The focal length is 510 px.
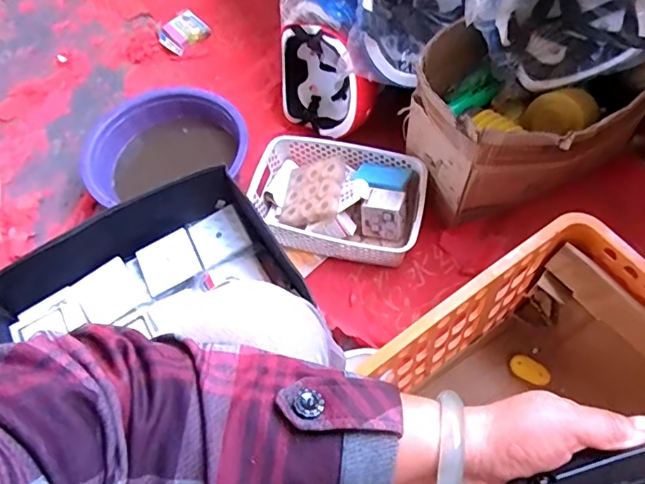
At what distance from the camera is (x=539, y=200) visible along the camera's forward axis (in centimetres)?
88.5

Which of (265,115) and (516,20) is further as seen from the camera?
(265,115)

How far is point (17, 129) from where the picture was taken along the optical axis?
3.891 ft

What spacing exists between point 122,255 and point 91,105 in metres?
0.492

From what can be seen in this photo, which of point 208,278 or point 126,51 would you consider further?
point 126,51

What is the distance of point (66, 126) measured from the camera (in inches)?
45.05

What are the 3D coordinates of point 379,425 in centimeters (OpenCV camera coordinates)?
(3.1, 10.0, 27.4)

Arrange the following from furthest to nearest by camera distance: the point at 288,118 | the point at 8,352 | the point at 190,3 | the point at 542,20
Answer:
1. the point at 190,3
2. the point at 288,118
3. the point at 542,20
4. the point at 8,352

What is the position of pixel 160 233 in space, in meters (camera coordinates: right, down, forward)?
(-0.265, -0.013, 0.852)

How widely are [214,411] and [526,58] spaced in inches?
28.49

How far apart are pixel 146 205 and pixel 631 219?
2.689 feet

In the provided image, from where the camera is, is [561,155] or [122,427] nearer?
[122,427]

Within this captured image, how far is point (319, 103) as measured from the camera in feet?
3.484

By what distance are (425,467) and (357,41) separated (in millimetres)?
715

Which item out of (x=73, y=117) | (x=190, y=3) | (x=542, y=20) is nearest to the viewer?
(x=542, y=20)

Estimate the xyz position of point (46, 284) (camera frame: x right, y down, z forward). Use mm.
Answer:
(-429, 66, 821)

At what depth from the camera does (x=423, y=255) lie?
0.885m

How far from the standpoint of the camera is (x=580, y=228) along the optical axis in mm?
576

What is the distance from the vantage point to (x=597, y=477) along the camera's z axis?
0.267 metres

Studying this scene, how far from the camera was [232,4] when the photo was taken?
52.37 inches

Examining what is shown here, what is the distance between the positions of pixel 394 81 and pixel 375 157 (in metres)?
0.137

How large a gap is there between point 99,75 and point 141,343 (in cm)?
107.6

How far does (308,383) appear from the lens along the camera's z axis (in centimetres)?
29.5
